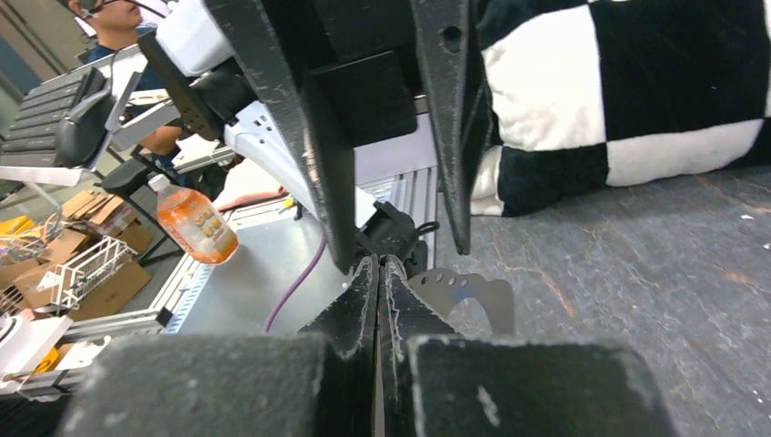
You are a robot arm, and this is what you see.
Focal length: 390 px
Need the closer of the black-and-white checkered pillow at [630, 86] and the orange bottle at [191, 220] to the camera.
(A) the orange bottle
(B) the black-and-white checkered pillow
(B)
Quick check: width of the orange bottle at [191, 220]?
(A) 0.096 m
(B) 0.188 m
(A)
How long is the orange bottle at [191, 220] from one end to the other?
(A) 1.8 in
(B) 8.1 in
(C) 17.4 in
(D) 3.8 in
(B)
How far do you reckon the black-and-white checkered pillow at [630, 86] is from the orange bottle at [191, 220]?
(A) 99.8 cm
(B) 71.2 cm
(B)
